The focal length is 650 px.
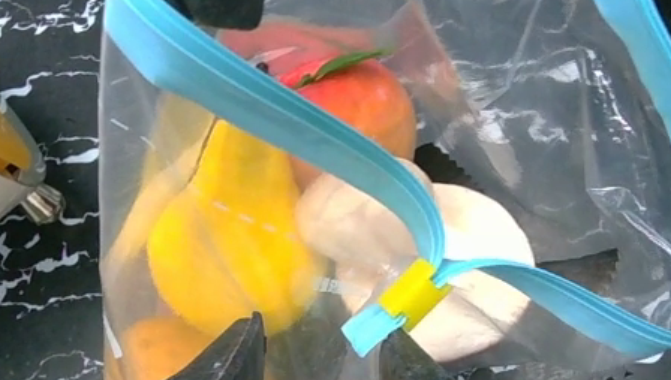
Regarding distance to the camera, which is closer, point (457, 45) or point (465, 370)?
point (465, 370)

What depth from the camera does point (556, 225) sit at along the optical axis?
374 millimetres

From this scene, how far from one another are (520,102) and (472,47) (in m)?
0.048

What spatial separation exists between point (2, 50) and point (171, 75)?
41.3 centimetres

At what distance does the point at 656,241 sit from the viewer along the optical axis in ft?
1.199

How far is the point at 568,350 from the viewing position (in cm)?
34.1

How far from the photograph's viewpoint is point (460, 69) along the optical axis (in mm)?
414

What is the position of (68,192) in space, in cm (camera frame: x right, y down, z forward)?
(-17.2, 0.2, 41.6)

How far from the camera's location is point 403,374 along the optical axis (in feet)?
0.371

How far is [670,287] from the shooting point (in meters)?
0.357

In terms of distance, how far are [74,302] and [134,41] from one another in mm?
330

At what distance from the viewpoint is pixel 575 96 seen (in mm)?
398

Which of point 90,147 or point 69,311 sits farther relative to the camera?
point 90,147

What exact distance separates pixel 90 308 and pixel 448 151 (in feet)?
0.783

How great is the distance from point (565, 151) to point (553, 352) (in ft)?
0.392

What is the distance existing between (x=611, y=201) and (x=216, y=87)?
0.320 metres

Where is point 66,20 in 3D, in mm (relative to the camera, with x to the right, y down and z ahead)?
(-187, -117, 461)

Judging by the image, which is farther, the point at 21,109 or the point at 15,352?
the point at 21,109

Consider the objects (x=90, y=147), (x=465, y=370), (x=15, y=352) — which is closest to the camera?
(x=465, y=370)

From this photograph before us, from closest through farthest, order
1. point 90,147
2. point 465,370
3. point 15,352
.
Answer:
point 465,370
point 15,352
point 90,147

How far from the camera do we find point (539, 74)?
0.405 m

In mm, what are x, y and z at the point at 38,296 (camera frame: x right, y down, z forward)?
(-185, 67, 394)

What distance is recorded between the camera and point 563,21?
0.416m
